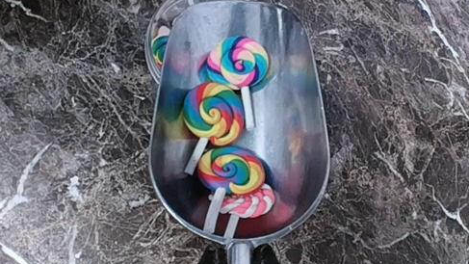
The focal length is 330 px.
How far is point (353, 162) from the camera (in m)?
0.278
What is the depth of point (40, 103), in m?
0.214
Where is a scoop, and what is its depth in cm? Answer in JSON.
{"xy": [289, 139], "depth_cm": 11.1}
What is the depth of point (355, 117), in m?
0.290
